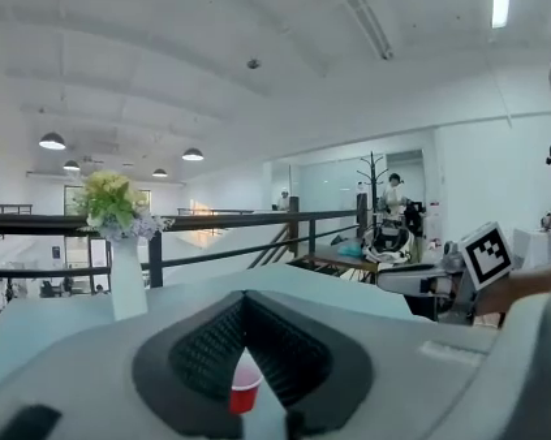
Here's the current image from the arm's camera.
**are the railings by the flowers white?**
No, the railings are dark.

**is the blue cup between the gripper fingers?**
yes, but it's red

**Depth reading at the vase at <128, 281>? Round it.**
0.4 metres

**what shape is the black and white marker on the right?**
square

